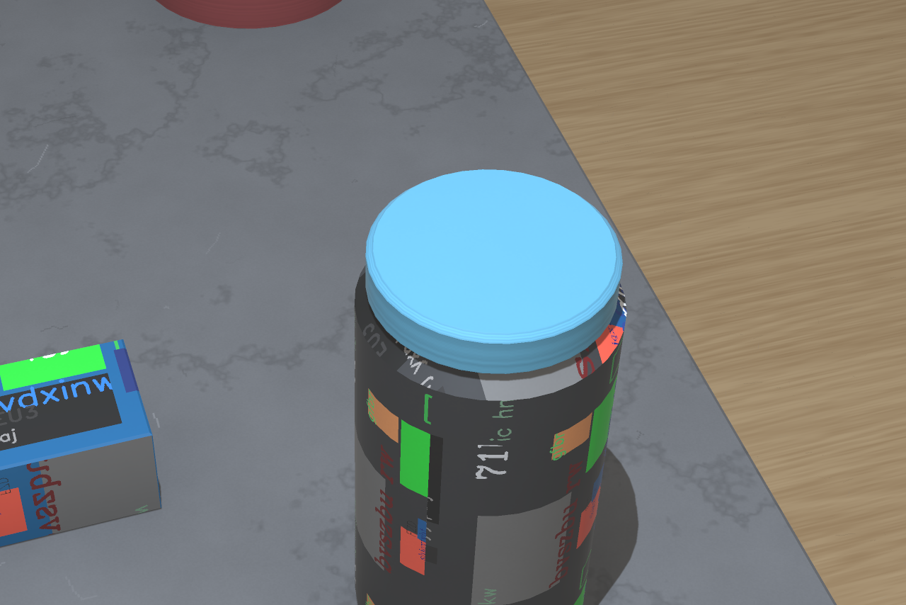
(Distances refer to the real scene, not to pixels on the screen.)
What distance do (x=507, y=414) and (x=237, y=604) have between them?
6.05 inches

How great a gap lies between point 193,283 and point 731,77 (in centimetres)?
162.3

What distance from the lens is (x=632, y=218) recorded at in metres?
2.00

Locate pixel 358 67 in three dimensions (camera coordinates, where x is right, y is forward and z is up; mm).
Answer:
(-42, 774, 105)

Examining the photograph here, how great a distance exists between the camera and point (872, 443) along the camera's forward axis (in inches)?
69.20

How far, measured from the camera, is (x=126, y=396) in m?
0.57

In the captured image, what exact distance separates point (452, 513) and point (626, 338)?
19.2 cm

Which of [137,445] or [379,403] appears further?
[137,445]

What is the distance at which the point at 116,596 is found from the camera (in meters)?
0.56

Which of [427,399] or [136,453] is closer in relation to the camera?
[427,399]

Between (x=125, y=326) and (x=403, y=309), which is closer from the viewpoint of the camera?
(x=403, y=309)

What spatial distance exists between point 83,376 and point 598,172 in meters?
1.52

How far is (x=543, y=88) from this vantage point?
217.0 cm

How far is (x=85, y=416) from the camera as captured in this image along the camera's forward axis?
56.6cm

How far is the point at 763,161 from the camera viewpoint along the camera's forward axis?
2081 mm

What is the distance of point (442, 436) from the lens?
0.46 metres

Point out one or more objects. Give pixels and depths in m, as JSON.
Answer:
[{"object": "jar", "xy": [483, 392], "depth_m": 0.448}]

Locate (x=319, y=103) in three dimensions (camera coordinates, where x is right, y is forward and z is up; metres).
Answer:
(-0.058, 0.754, 0.087)
